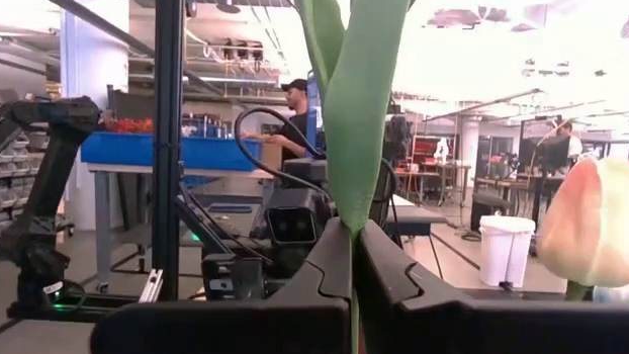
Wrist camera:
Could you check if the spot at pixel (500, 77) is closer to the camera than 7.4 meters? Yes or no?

yes

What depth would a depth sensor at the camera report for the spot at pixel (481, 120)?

~4.56 meters

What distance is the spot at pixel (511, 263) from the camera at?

~2.99 meters

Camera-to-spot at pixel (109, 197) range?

~2.41 meters

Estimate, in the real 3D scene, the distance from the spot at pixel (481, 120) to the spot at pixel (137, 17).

~4.78 meters

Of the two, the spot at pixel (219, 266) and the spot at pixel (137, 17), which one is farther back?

the spot at pixel (137, 17)

